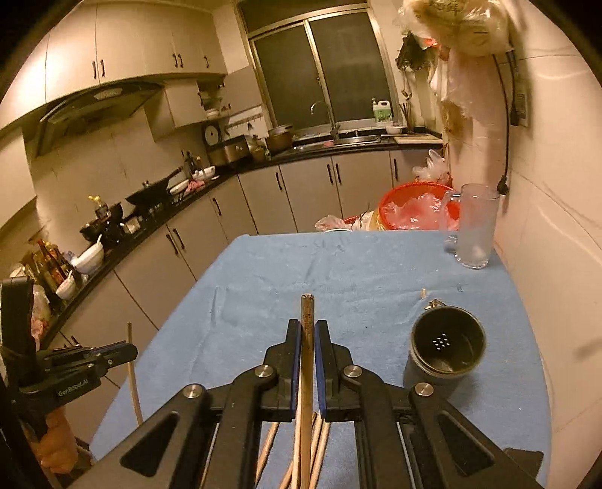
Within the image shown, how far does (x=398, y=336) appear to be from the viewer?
30.7cm

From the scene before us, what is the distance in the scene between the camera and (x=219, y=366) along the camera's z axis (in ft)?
1.073

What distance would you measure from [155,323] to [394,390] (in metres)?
1.237

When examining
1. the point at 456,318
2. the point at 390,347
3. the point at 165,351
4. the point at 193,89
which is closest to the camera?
the point at 456,318

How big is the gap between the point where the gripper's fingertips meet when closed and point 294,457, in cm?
17.7

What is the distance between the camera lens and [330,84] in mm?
1507

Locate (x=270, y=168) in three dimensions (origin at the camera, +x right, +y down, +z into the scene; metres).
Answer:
(-0.231, -0.674, 1.500)

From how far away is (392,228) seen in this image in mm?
684

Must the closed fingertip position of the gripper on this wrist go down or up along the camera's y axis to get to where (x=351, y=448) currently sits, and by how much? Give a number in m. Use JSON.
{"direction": "down", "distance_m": 0.170}

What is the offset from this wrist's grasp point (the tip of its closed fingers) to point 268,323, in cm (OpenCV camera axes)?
(-6.1, 6.3, 25.5)

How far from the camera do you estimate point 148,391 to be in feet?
0.965

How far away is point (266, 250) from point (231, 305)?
192mm

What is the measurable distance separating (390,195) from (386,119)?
1197 mm

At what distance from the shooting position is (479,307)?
0.296 metres

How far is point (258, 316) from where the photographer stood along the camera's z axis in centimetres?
40.4

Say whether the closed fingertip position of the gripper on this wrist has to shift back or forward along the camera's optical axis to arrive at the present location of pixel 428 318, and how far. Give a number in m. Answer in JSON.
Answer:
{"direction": "forward", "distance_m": 0.086}

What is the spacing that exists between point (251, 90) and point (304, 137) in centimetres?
69.3

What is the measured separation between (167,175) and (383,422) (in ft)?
6.638

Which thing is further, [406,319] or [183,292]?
[183,292]

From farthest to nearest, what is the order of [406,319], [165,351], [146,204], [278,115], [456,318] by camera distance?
[278,115] → [146,204] → [165,351] → [406,319] → [456,318]

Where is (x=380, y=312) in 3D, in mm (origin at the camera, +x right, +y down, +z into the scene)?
(122, 75, 350)

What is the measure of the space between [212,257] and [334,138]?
1258 mm

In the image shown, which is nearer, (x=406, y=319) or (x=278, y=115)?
(x=406, y=319)

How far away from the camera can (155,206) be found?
1217 millimetres

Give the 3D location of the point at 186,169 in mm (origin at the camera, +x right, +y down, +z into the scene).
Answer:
(-1008, -827, 1671)

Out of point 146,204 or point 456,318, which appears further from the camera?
point 146,204

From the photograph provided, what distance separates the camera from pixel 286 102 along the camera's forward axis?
170.1 cm
